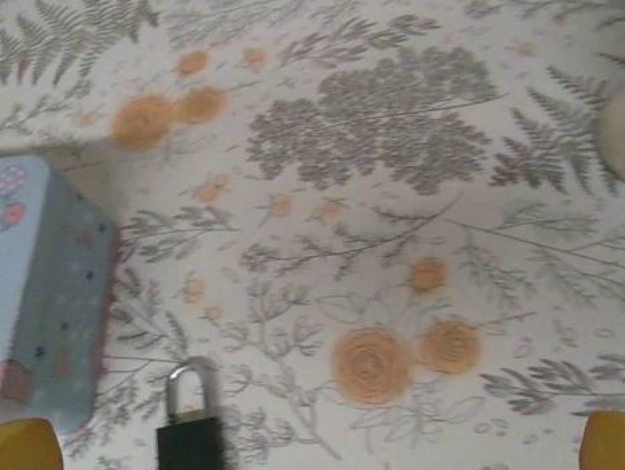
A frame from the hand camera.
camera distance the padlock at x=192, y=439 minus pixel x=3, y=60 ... -0.148 m
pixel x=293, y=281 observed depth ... 0.288 m
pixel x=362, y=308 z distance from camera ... 0.275 m
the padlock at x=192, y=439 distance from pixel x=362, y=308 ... 0.107 m
